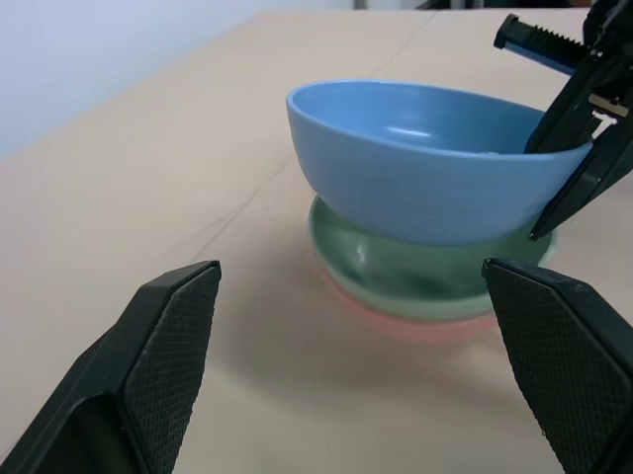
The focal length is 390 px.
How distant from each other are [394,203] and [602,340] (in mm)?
101

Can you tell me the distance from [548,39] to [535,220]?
0.09 meters

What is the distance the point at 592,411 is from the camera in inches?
2.45

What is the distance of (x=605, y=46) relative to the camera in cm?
15.2

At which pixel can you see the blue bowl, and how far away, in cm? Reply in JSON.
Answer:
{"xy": [425, 168], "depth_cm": 14.1}

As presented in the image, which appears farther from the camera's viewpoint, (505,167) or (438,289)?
(438,289)

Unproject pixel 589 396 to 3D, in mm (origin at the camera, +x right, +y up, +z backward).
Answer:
(45, -26, -63)

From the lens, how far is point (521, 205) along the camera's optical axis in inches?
6.19

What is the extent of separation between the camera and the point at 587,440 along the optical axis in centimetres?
6.4

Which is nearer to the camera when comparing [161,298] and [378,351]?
[161,298]

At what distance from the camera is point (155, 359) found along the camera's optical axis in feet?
0.21

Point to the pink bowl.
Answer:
(420, 327)

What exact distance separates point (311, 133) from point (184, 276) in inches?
3.93

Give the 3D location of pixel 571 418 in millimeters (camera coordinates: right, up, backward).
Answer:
(45, -32, -68)

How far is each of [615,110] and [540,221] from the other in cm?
5.2

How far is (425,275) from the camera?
23.7cm

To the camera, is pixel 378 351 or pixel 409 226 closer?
pixel 409 226

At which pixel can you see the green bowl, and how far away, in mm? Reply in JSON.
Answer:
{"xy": [415, 270], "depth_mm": 241}

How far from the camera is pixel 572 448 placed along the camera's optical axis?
0.07 meters

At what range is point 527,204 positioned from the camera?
0.520 feet
